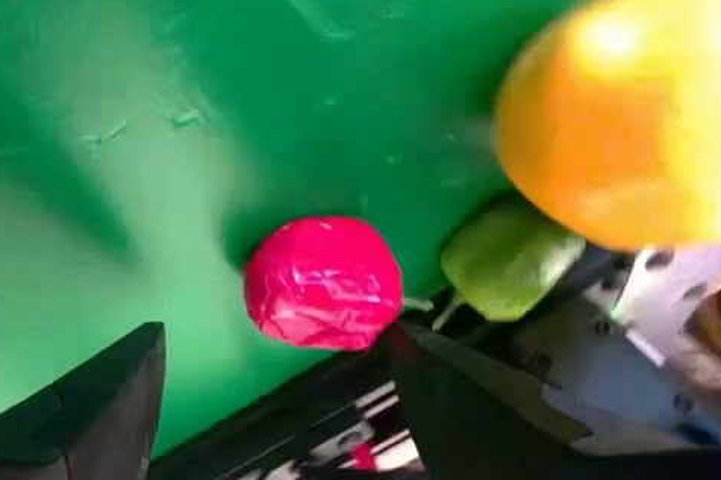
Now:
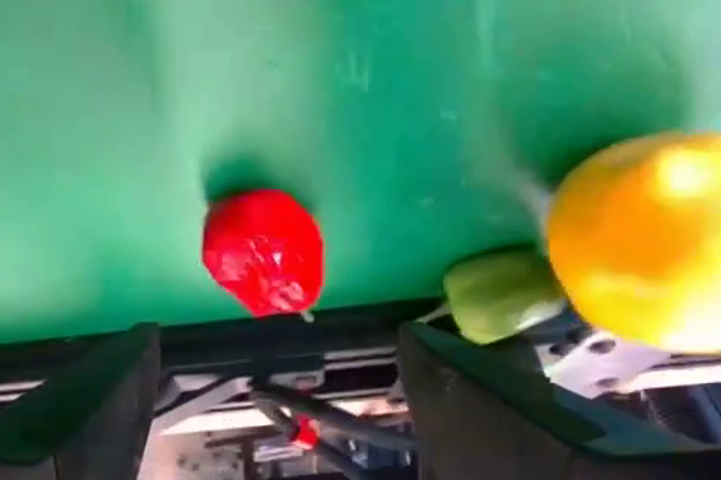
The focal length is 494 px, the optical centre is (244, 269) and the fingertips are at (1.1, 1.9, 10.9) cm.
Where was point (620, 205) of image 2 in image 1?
[561, 104]
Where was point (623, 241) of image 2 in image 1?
[586, 144]
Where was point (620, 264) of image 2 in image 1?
[598, 171]
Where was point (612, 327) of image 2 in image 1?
[642, 240]
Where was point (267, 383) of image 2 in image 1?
[311, 461]
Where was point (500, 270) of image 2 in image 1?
[493, 232]
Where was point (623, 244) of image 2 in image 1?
[588, 148]
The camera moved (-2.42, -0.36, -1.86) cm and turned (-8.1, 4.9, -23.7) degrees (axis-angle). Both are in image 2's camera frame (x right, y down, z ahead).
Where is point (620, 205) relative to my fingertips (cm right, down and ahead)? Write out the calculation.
Match in image 1: (561, 104)
Lens distortion: small
With the camera's turn undone = (561, 104) rotated by (8.1, -4.9, 23.7) degrees = (568, 170)
Shift in x = 568 - 620 = -52 px
Pixels from centre = 568 - 244 = 324 px
Depth = (focal length × move right - pixels from centre × move ahead) / shift = (494 × (-2.42) - 324 × (-1.86)) / (-52) = (-1195.48 - (-602.64)) / (-52) = -592.84 / (-52) = 11.4 cm
Right of the camera = (x - centre x) × depth / focal length = (620 - 244) × 11.4 / 494 = 8.7 cm
Down from the camera = (y - centre y) × depth / focal length = (205 - 269) × 11.4 / 494 = -1.5 cm
Offset = (right, down, depth) - fingertips = (8.7, -1.5, 11.4) - (1.1, 1.9, 10.9) = (7.6, -3.4, 0.5) cm
Is that point where the fingertips would close? no
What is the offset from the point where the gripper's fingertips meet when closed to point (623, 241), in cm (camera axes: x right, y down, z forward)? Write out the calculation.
Match in image 1: (586, 144)
Lens distortion: small
With the camera's turn undone = (586, 144) rotated by (8.1, -4.9, 23.7) degrees = (569, 216)
Shift in x = 569 - 623 = -54 px
Pixels from centre = 569 - 244 = 325 px
Depth = (focal length × move right - pixels from centre × move ahead) / shift = (494 × (-2.42) - 325 × (-1.86)) / (-54) = (-1195.48 - (-604.5)) / (-54) = -590.98 / (-54) = 10.9 cm
Right of the camera ≈ 8.5 cm
Down from the camera ≈ -0.6 cm
Offset = (right, down, depth) - fingertips = (8.5, -0.6, 10.9) - (1.1, 1.9, 10.9) = (7.4, -2.5, 0.0) cm
Is that point where the fingertips would close? no
